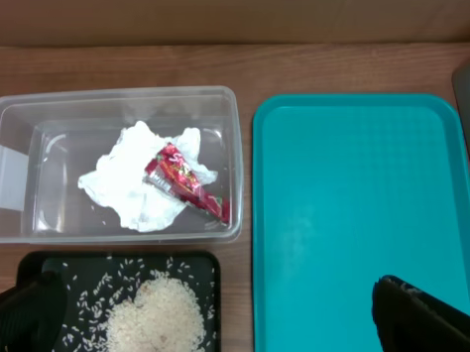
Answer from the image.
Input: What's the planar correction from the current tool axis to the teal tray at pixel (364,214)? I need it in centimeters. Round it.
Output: 20 centimeters right, 18 centimeters down.
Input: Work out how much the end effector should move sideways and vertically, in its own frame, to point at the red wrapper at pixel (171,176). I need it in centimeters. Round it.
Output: 7 centimeters left, 12 centimeters down.
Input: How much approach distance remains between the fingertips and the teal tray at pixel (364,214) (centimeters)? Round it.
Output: 32 centimeters.
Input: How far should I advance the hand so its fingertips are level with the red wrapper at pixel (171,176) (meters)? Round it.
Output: 0.31 meters.
